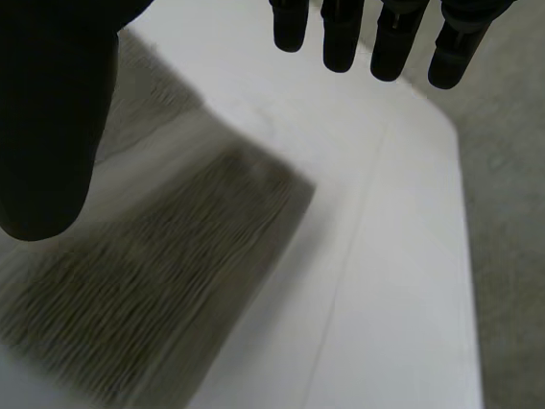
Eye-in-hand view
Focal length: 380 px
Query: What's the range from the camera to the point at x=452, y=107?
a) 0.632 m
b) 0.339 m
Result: a
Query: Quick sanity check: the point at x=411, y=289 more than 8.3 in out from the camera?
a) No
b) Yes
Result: b
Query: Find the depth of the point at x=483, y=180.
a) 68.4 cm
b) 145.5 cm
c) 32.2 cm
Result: a
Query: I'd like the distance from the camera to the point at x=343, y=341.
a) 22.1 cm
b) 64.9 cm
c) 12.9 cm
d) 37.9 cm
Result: a
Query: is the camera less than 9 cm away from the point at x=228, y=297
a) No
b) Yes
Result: a
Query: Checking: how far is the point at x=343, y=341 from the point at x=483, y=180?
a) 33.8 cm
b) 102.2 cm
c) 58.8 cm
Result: c
